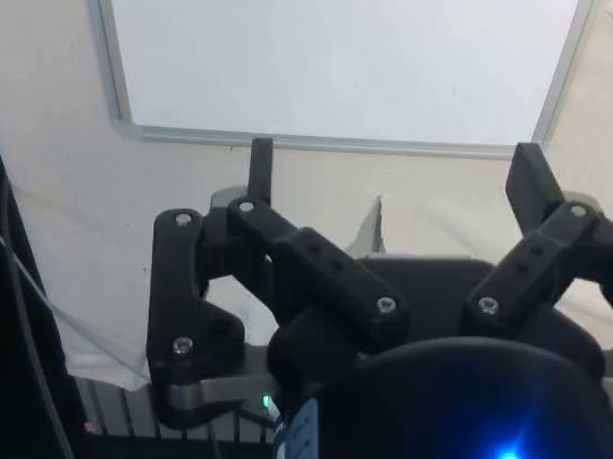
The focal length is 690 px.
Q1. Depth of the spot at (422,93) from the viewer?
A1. The spot at (422,93) sits about 24.0 inches away.

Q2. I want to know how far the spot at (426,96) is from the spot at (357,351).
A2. 20.0 inches

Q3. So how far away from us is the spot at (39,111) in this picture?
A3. About 25.3 inches from the camera.

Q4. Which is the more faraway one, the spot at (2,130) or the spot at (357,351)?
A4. The spot at (2,130).

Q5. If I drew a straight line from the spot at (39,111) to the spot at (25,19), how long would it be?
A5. Around 3.7 inches.

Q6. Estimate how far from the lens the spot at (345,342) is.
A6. The spot at (345,342) sits about 5.3 inches away.

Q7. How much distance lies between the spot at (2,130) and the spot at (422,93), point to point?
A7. Best guess: 15.4 inches.

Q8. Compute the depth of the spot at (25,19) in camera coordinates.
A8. The depth is 22.7 inches.

